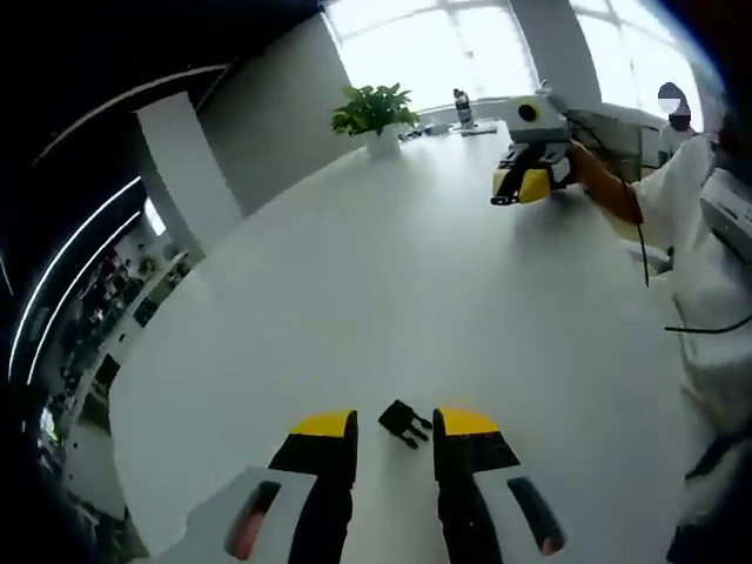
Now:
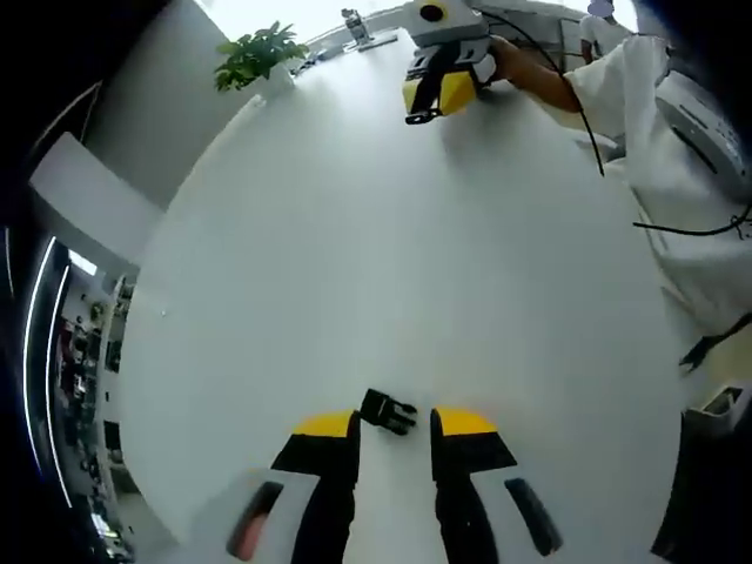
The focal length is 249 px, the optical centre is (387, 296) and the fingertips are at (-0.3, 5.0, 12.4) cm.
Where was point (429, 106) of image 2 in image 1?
[511, 193]
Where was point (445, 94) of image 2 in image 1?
[525, 185]
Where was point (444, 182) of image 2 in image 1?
[507, 259]
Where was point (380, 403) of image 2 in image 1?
[401, 414]
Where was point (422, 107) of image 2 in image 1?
[506, 193]
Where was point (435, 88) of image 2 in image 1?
[518, 179]
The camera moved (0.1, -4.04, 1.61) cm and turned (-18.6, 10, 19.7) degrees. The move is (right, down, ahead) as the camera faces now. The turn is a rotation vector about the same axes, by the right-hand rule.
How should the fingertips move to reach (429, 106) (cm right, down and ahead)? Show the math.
Match in image 1: (511, 193)
Lens distortion: too large to triangulate
Depth ≈ 16.2 cm
Right of the camera ≈ 3.5 cm
Down from the camera ≈ -15.9 cm
From the fingertips = (right, down, depth) − fingertips = (3.5, -15.9, 16.2) − (-0.3, 5.0, 12.4) = (3.8, -20.9, 3.8) cm
Is that point where the fingertips would close? no
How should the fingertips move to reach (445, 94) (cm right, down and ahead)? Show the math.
Match in image 1: (525, 185)
Lens distortion: too large to triangulate
Depth ≈ 14.0 cm
Right of the camera ≈ 4.5 cm
Down from the camera ≈ -15.4 cm
From the fingertips = (right, down, depth) − fingertips = (4.5, -15.4, 14.0) − (-0.3, 5.0, 12.4) = (4.8, -20.4, 1.6) cm
Is that point where the fingertips would close? no
